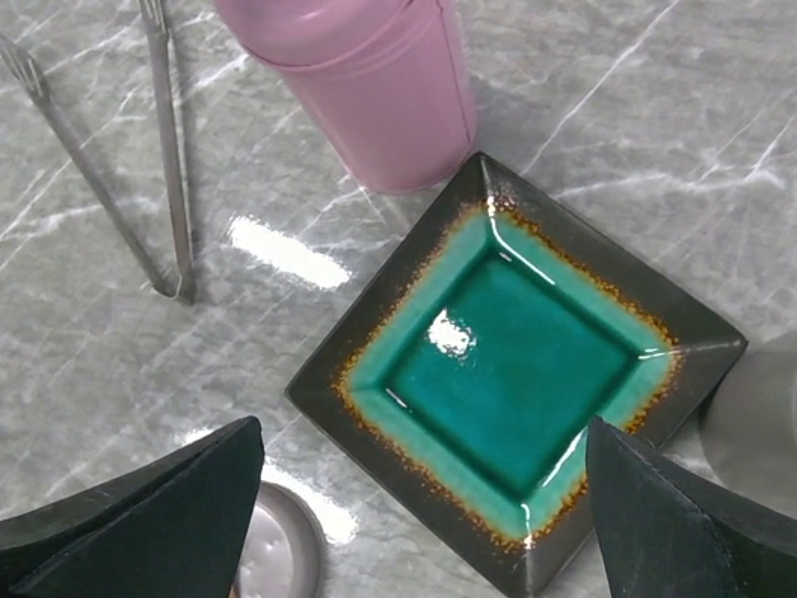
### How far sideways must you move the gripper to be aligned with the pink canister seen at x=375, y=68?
left 1.1 inches

